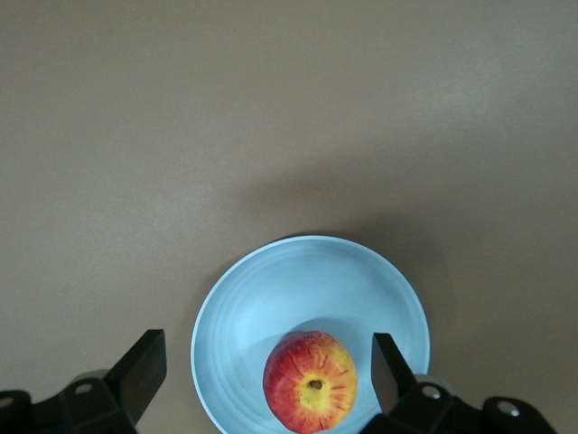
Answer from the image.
How far in front of the end effector tip, along its axis, is the light blue plate at pixel column 326, row 284? I need it in centimetres. A rough figure will do. Tell me briefly. Answer: Approximately 14 cm.
Along the approach direction, how far is the apple at pixel column 310, row 377 past the fingertips? I need it in centimetres. A rough figure will do. Tell me briefly. Answer: Roughly 8 cm.
To grab the apple at pixel column 310, row 377, do I steer left or right? Tell me briefly. Answer: Should be right.
What vertical offset, in the gripper frame, lies between the apple at pixel column 310, row 377 and the gripper's approach axis? I need it in centimetres. A rough figure will do. Tell me briefly. Answer: It's 6 cm down.
Operator question: is the light blue plate at pixel column 326, row 284 to the gripper's left in this view? Answer: no
